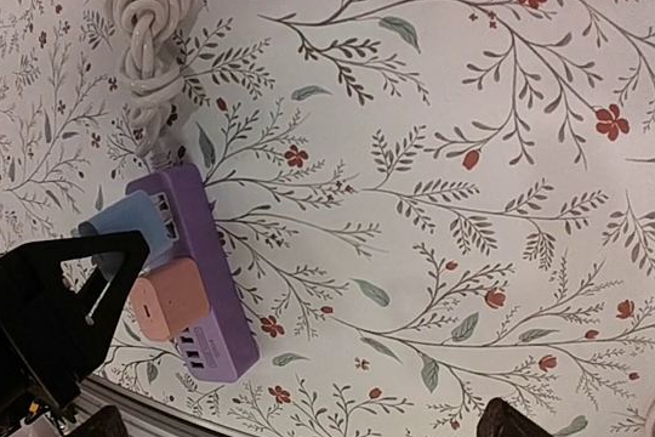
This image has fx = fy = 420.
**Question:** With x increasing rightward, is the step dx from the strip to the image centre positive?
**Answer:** Yes.

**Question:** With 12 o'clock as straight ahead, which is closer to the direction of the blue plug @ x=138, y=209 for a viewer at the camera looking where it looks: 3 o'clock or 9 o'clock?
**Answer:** 9 o'clock.

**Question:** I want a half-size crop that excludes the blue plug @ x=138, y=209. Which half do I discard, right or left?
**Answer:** Left.

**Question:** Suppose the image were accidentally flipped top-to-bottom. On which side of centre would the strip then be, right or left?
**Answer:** Left.

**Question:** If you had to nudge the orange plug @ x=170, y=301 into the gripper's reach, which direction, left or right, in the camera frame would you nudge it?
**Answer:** Right.

